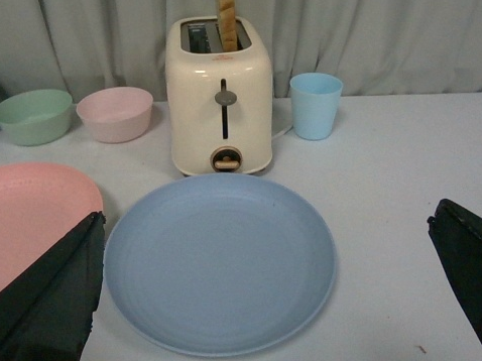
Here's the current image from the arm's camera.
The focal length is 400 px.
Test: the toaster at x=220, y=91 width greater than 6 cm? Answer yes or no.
yes
